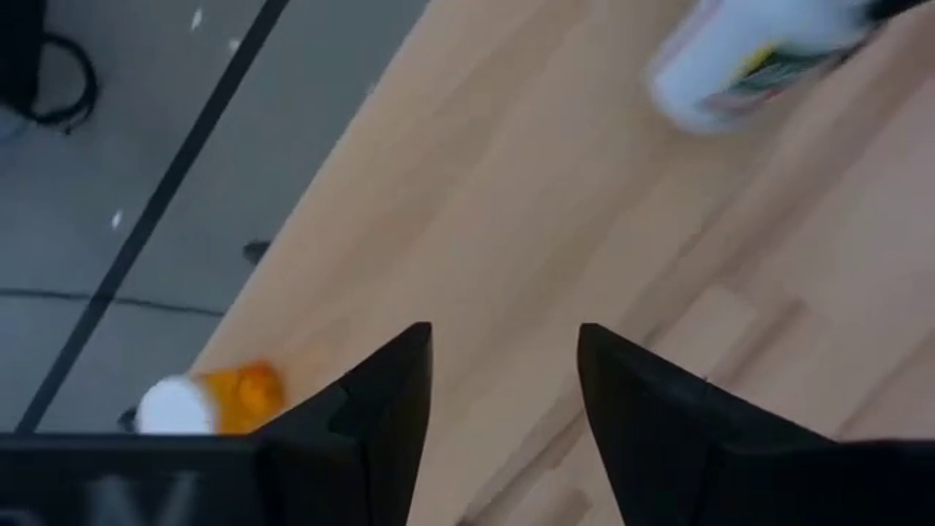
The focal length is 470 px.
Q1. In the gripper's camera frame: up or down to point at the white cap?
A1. Camera frame says down.

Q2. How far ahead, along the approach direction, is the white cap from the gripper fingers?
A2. 0.102 metres.

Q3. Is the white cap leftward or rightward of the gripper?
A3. Confirmed: left.

